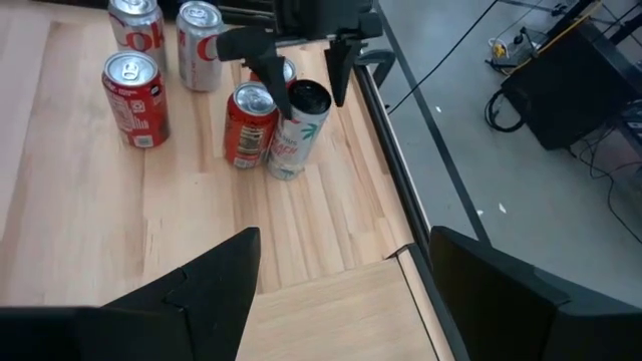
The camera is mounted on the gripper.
### Working rightmost-first in the camera view, which should be grasped before the other, the silver can at pixel (297, 129) or the silver-and-red can at pixel (134, 21)?
the silver can

### Which direction, left or right from the camera's perspective, does the silver-and-red can at pixel (134, 21) travel if someone pushes it directly away from the red can at pixel (293, 69)?
left

